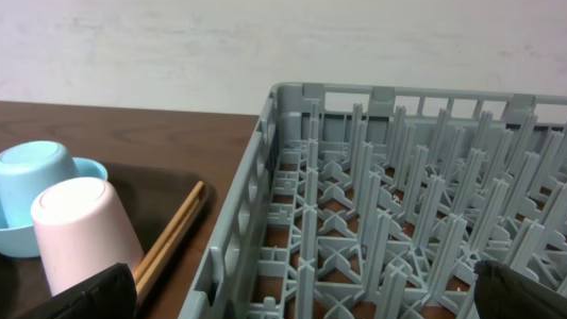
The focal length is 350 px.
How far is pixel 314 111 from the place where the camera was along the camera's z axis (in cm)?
47.7

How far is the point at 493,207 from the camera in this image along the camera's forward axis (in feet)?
0.961

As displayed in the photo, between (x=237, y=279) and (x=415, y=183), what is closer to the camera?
(x=237, y=279)

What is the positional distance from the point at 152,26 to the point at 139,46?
44mm

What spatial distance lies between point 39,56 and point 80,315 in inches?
27.92

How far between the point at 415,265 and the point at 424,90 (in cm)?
25.3

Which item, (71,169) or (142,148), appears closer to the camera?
(71,169)

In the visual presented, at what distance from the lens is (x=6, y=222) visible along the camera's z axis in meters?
0.335

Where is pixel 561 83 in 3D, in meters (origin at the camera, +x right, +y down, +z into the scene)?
(0.437, -0.120, 0.521)

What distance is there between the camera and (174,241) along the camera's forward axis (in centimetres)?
32.5

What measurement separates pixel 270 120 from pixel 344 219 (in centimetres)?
14.3

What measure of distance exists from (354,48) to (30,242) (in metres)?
0.479

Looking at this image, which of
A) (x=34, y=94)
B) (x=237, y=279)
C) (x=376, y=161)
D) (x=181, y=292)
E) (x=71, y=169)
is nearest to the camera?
(x=237, y=279)

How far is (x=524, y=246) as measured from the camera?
26.8cm

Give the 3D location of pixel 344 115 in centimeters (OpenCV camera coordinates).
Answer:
(8.5, -6.1, 47.7)

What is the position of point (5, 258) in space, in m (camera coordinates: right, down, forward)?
(-0.252, 0.091, 0.321)

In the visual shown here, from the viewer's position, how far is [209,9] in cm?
54.9

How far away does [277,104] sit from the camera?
0.453m

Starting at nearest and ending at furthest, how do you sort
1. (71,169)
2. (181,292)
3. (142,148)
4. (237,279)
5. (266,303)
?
(237,279), (266,303), (181,292), (71,169), (142,148)

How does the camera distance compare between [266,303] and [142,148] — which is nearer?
[266,303]

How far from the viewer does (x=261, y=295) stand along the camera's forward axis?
0.925ft

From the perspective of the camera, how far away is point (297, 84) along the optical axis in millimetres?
471

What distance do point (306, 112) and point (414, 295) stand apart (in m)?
0.286
